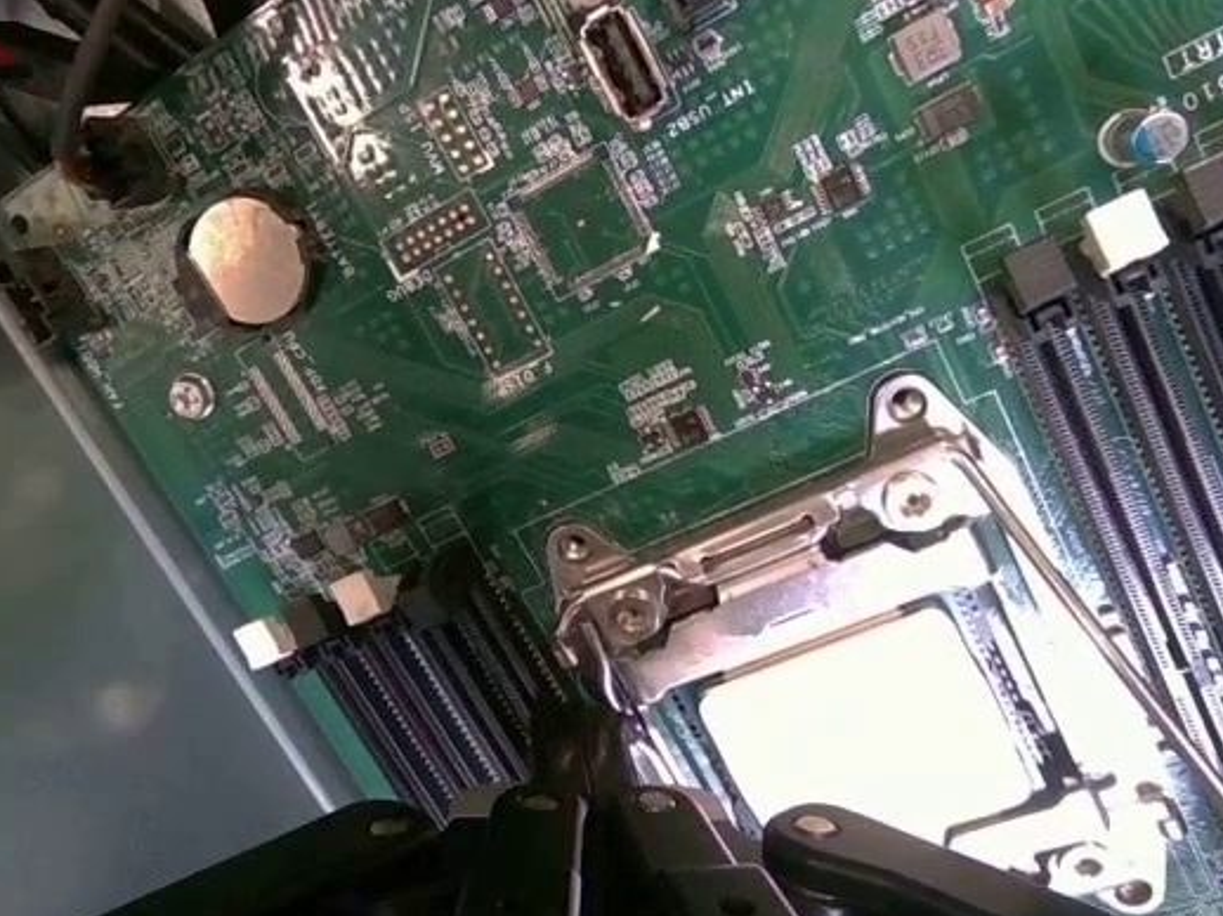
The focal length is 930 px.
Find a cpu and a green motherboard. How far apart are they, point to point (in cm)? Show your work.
Cpu: at (881, 723), depth ≈ 14.6 cm
Green motherboard: at (695, 246), depth ≈ 13.6 cm
Gap across the image ≈ 8.0 cm
Depth gap = 14.6 - 13.6 = 1.0 cm
Total distance = √(gap across the image² + depth gap²) = √(8.0² + 1.0²) = 8.1 cm
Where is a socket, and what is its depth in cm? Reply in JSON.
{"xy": [862, 648], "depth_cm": 14.3}
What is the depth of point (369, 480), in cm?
15.9
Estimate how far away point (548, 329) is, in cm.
14.5
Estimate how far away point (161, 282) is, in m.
0.155
